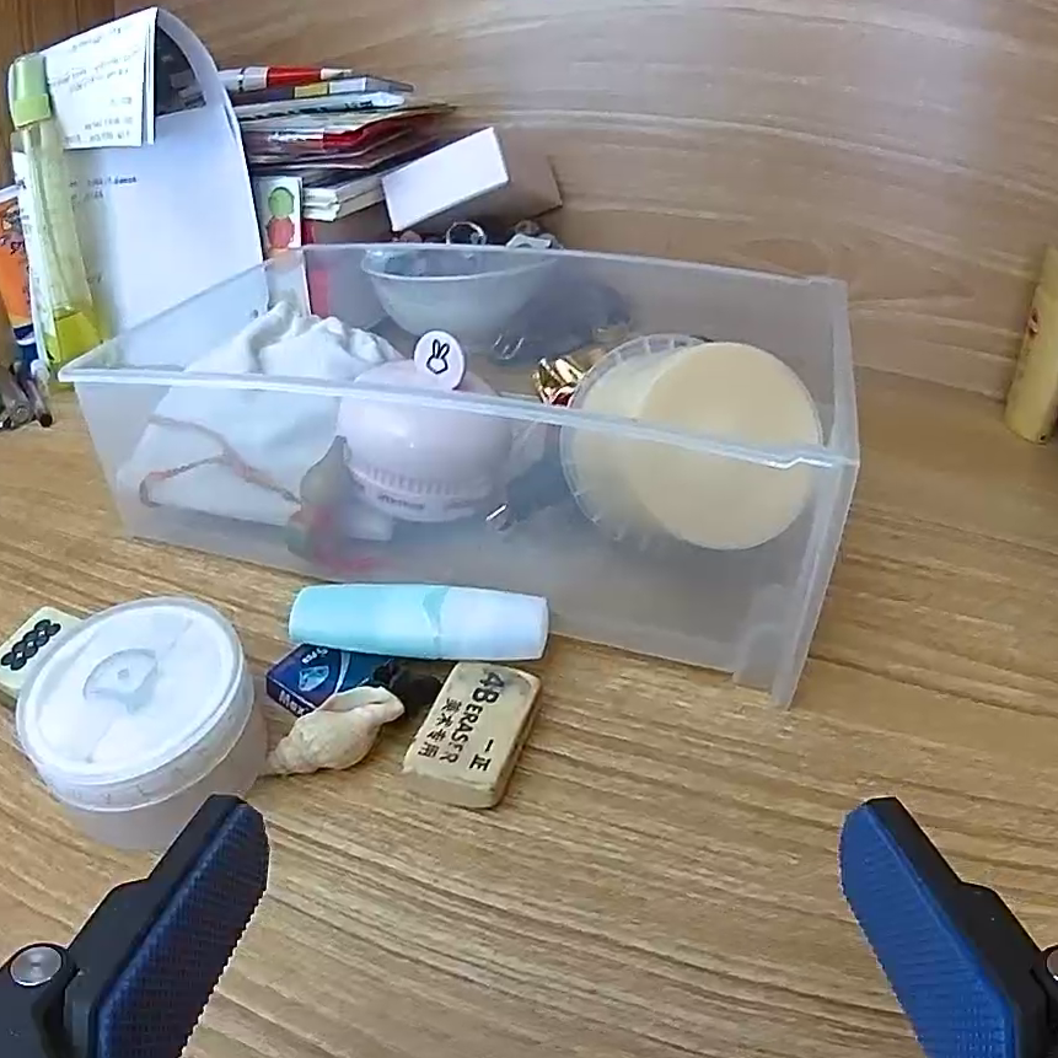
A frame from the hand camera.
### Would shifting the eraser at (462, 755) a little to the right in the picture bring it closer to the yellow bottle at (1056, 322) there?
yes

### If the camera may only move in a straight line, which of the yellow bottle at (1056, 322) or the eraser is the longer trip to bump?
the yellow bottle

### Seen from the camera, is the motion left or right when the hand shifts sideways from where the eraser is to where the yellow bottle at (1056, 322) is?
right

